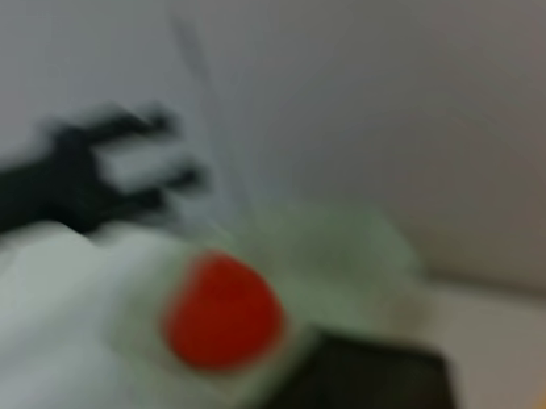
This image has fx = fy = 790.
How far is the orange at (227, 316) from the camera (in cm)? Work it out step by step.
True span ≈ 7.8 cm
Opposite edges: (196, 368), (255, 271)
Apparent span = √((255 − 196)² + (368 − 271)²) = 114 px
Depth = focal length × true span ÷ apparent span = 790 × 7.8 ÷ 114 = 54.1 cm
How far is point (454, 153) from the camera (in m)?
0.507
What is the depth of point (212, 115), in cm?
64.0
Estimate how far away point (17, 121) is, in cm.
85.8
